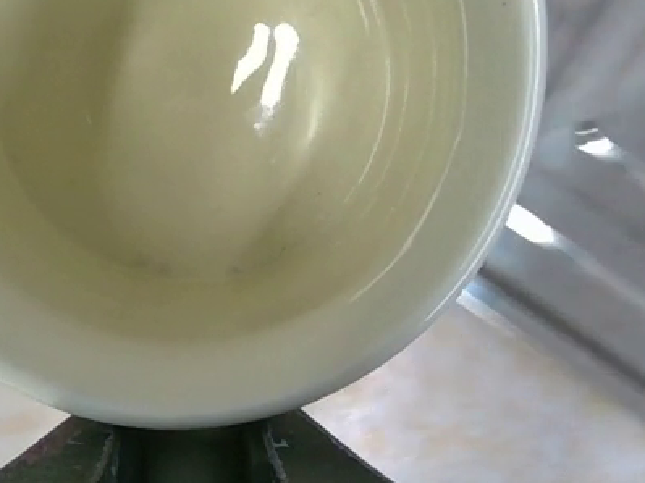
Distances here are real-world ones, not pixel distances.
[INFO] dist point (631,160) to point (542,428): 12.0 cm.
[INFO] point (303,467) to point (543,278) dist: 24.8 cm.
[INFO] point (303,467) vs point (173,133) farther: Point (173,133).
